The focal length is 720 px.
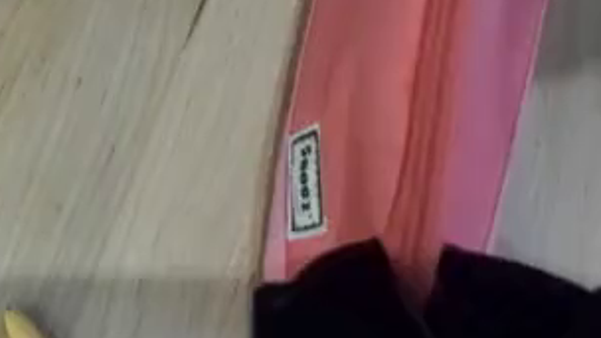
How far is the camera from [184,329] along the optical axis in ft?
0.855

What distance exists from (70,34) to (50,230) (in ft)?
0.262

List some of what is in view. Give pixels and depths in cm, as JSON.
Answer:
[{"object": "bag", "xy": [420, 54], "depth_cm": 20.6}]

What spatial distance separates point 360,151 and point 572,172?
0.139 metres

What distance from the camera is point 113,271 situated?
0.262 metres

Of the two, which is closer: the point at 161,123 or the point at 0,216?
the point at 0,216

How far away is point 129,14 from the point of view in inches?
11.44

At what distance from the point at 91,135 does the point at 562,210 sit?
0.191 m

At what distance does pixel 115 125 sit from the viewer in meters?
0.277

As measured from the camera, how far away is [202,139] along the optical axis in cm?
28.2

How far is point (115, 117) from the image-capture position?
27.8 cm

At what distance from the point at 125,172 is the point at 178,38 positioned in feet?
0.198

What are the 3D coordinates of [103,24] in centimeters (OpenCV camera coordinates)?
(-8.0, -5.8, 28.7)

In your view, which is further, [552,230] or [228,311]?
[552,230]

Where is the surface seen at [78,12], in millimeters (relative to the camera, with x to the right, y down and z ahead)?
(-90, -63, 287)

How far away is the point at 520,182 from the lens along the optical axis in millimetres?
303

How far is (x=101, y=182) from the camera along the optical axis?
27.0 cm
